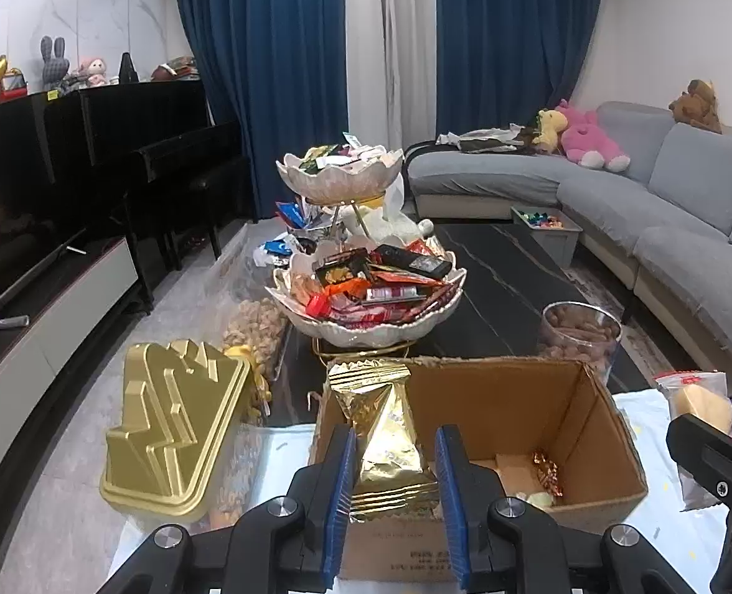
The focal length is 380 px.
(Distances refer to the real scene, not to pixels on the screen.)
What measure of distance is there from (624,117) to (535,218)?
117.4 cm

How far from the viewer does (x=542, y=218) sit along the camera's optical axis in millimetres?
1726

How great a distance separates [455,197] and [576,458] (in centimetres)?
168.6

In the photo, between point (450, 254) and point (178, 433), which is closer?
point (178, 433)

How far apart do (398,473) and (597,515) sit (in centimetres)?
18.5

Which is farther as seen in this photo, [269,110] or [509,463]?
[269,110]

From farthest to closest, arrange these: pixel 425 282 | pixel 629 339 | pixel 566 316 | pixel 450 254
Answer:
1. pixel 629 339
2. pixel 450 254
3. pixel 425 282
4. pixel 566 316

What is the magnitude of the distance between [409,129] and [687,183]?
1768 millimetres

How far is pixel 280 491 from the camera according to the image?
373mm

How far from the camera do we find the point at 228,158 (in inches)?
88.50

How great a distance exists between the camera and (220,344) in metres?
0.524

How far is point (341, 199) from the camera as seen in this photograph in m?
0.548

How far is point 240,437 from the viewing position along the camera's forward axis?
0.364m

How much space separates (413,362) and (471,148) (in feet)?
6.249

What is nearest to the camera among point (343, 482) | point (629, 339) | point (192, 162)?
point (343, 482)

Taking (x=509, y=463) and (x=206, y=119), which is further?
(x=206, y=119)

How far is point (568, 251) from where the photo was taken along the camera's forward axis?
1602mm

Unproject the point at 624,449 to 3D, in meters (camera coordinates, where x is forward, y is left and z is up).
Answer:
(0.222, -0.193, -0.110)

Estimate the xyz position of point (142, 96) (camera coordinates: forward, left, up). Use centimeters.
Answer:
(162.2, 122.3, 112.0)

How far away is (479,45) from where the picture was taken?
2.104m

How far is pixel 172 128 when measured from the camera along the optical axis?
2.023 meters

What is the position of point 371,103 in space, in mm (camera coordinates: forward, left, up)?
(2264, -18, 1261)

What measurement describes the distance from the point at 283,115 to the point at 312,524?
260.4 centimetres
